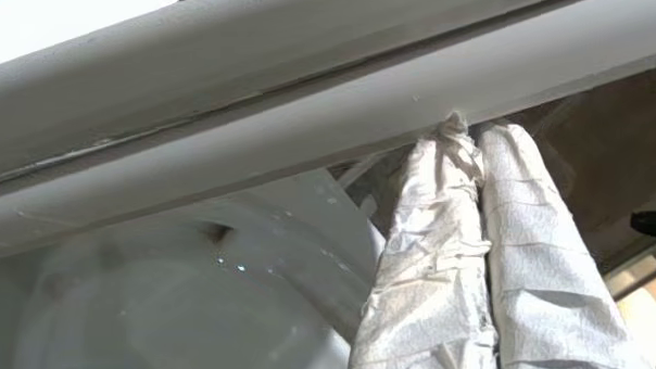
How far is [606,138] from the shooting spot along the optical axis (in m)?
1.664

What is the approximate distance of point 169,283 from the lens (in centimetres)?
53.0

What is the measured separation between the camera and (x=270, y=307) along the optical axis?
1.824 ft

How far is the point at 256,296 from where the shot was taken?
0.552 m

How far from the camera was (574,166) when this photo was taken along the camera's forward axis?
1.716 metres

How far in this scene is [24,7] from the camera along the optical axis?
459 mm

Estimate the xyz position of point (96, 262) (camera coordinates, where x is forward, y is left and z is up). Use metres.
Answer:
(0.470, 0.147, -0.050)

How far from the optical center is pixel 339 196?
543 mm

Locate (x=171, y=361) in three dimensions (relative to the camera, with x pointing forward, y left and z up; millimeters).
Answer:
(549, 117, -135)

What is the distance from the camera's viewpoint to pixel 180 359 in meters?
0.550

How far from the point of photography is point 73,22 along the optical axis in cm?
48.1

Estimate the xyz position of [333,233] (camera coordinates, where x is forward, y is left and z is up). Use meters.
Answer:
(0.525, -0.005, -0.037)
